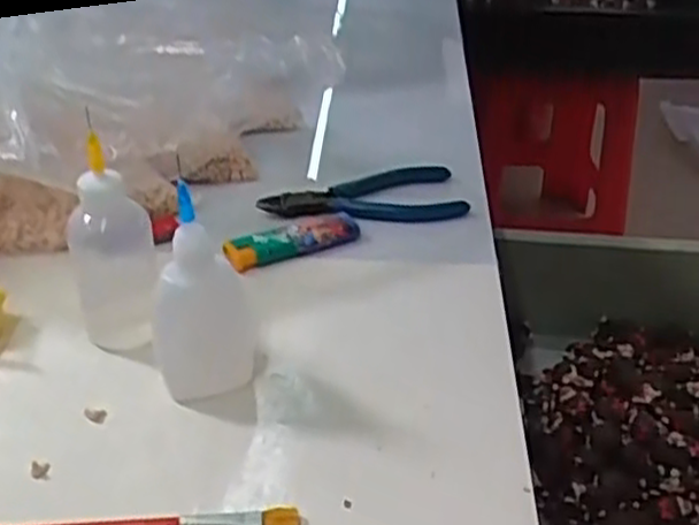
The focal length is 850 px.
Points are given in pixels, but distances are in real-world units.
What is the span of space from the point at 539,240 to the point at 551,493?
0.255 meters

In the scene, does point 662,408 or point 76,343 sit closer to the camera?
point 76,343

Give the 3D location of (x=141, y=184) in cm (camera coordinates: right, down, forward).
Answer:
(-10.4, -3.9, 43.1)

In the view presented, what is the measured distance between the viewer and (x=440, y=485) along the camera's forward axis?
1.163ft

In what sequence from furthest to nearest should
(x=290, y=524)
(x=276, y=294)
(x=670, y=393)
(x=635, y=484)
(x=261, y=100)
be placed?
(x=670, y=393), (x=635, y=484), (x=261, y=100), (x=276, y=294), (x=290, y=524)

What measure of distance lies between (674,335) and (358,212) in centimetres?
49.6

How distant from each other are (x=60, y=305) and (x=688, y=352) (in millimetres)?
628

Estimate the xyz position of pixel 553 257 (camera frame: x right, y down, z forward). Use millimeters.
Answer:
(199, -5, 819)

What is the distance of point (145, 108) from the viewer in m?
0.438

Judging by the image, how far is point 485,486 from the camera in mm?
349

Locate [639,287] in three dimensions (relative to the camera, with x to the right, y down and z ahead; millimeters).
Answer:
(289, 25, 832)

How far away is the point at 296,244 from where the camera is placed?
48.5 centimetres

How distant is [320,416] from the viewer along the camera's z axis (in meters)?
0.389

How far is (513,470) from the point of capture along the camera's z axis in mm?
354

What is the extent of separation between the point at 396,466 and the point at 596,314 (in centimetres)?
54.9

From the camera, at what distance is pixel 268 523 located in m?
0.332

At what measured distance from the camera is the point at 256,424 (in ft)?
1.265

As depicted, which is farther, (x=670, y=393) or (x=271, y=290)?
(x=670, y=393)

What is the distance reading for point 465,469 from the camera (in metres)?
0.359

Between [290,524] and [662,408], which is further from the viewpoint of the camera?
[662,408]

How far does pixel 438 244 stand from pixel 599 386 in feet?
1.037

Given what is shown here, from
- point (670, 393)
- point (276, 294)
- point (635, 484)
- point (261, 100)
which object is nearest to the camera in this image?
point (276, 294)

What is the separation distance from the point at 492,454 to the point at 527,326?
518 millimetres
